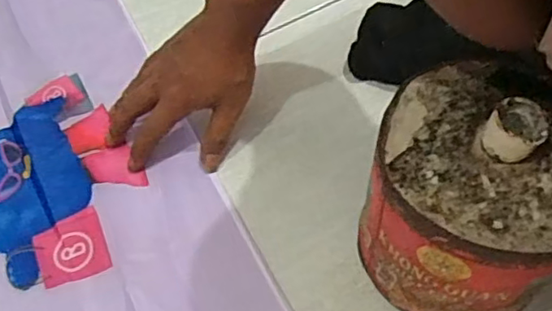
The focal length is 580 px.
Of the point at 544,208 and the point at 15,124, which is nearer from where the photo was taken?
the point at 544,208

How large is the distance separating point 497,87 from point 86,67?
0.411 m

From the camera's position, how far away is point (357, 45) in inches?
22.42

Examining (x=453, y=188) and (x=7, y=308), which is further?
(x=7, y=308)

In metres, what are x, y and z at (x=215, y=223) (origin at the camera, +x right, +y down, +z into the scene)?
(-0.052, 0.059, 0.499)

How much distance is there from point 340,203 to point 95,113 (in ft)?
0.829

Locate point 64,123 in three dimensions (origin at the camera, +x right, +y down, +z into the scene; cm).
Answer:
(-20.3, -3.0, 56.1)

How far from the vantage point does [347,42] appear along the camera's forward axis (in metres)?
0.594

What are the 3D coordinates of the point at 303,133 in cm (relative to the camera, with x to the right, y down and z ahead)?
(2.7, -2.0, 54.8)

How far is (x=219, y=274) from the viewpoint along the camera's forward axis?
0.474 meters

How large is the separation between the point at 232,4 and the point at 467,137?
8.37 inches

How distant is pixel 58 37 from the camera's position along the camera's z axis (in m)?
0.627

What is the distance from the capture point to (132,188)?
0.523 metres

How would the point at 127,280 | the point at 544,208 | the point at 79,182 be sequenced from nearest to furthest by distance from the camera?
1. the point at 544,208
2. the point at 127,280
3. the point at 79,182

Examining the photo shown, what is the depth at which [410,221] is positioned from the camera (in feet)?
1.101

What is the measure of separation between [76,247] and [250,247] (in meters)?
0.150

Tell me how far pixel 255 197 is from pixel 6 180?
231mm

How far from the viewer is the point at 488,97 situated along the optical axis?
0.373 metres

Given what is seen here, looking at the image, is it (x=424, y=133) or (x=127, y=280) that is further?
(x=127, y=280)

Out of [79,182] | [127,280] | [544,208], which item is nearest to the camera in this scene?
[544,208]

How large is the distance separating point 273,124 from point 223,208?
0.098 m

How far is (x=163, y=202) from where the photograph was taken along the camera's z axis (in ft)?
1.685

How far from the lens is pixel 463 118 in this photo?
14.38 inches
